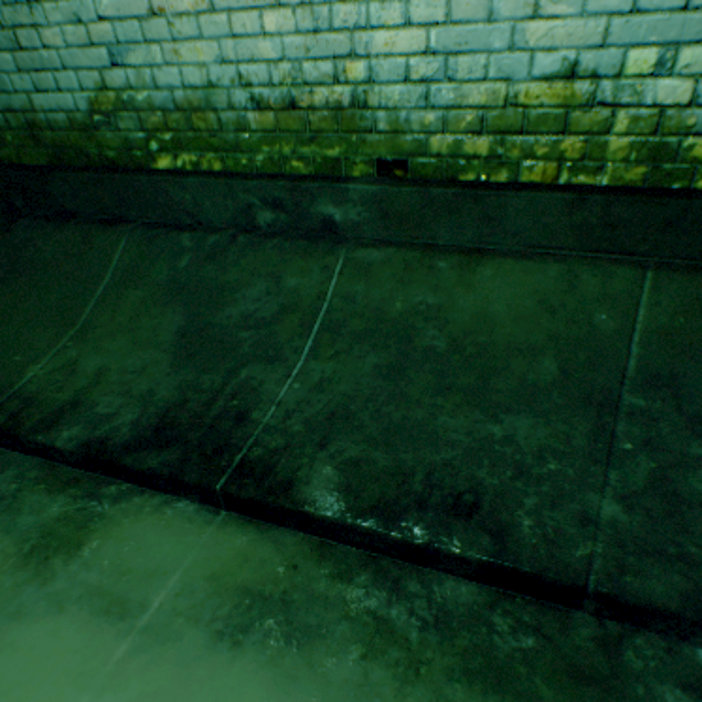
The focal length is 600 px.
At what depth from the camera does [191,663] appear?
1.63 m

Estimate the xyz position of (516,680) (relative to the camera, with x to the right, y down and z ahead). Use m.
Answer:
(0.45, 0.90, 1.54)

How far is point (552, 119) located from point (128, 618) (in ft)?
7.72

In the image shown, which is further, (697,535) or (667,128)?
(667,128)

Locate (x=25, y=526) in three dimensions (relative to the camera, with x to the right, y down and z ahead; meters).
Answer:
(-1.24, 0.67, 2.16)

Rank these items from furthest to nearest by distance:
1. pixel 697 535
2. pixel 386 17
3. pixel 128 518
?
pixel 386 17, pixel 128 518, pixel 697 535

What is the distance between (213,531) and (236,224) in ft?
5.51

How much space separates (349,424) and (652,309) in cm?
120

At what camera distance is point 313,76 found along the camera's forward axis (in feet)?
9.06

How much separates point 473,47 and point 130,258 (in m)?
1.87

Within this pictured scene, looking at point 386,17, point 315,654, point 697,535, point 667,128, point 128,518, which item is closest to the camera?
point 315,654

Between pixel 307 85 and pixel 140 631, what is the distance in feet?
7.50

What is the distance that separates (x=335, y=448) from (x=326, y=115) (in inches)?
59.1

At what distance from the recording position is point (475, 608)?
1738 mm

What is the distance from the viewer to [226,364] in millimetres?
2654

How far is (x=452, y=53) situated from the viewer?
2.52 meters

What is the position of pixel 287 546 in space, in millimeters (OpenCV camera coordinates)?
(-224, 682, 1990)

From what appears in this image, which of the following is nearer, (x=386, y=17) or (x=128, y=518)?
(x=128, y=518)

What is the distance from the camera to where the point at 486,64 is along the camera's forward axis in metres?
2.49

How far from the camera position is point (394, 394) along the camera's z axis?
93.4 inches

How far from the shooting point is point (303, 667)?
5.26ft

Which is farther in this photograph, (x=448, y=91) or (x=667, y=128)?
(x=448, y=91)

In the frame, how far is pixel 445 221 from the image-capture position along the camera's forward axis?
2.74 m
